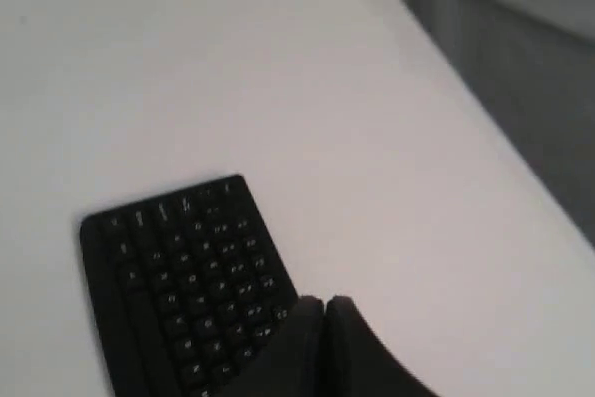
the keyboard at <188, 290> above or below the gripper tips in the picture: Above
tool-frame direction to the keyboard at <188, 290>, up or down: Down
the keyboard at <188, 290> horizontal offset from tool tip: Left: 10 centimetres
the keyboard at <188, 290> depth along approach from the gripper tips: 24 centimetres
